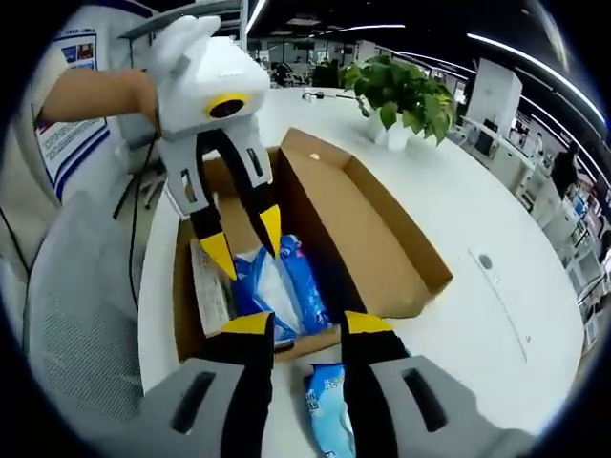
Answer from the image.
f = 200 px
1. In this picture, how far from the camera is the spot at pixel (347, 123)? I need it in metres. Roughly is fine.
Around 0.70m.
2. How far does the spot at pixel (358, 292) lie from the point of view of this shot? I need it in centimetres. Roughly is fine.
Approximately 15cm.
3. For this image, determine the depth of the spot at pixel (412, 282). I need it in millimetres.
It's roughly 216mm from the lens.
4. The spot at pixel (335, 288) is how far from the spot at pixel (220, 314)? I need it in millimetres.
Best guess: 112mm.
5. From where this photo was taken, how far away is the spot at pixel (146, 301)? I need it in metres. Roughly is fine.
About 0.21m from the camera.
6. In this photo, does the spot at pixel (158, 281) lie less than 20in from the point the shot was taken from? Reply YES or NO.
YES.
